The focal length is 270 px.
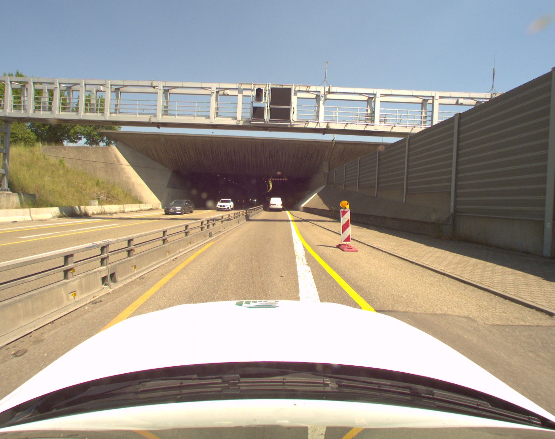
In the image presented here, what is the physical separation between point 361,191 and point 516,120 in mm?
13841

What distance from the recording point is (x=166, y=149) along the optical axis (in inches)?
1401

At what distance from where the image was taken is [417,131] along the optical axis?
17.8m

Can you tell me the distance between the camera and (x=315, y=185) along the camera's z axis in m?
39.6

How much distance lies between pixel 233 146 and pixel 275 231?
24.6 meters

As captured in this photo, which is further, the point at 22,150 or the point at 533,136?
the point at 22,150

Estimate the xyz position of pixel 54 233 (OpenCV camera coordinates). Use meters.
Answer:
(-10.05, 0.65, 11.20)

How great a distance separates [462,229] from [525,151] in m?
3.66

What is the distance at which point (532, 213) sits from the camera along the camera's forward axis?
890cm

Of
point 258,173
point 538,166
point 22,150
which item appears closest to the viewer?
point 538,166

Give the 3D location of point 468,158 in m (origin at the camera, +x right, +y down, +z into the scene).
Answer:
(7.74, -2.49, 11.52)

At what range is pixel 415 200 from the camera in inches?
599

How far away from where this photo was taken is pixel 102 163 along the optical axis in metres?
31.8

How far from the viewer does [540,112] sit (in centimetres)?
856

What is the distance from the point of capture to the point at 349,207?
22737 millimetres

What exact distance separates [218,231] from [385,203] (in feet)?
38.4

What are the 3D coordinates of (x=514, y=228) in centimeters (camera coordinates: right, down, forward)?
(761, 24, 946)

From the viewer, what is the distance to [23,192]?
786 inches

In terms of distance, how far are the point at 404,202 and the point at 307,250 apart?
10193 mm

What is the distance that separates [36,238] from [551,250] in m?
17.2

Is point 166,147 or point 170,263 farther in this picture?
point 166,147

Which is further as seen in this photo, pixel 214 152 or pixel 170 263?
pixel 214 152

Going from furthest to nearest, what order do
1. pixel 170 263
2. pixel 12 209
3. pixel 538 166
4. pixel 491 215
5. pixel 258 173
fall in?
pixel 258 173 → pixel 12 209 → pixel 491 215 → pixel 538 166 → pixel 170 263
